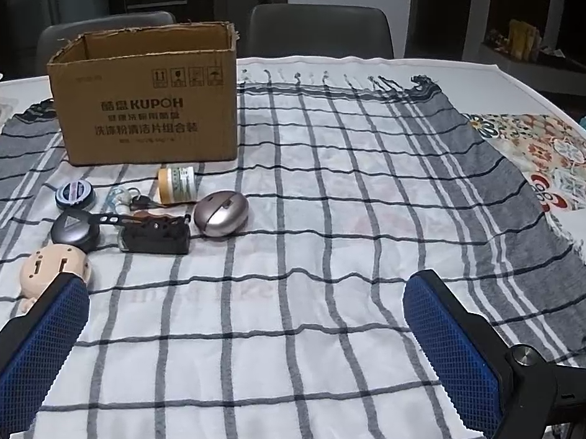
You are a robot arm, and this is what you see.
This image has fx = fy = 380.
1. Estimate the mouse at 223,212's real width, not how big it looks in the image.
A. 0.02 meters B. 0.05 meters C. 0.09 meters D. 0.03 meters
B
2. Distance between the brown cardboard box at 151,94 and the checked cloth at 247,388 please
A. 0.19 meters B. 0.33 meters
B
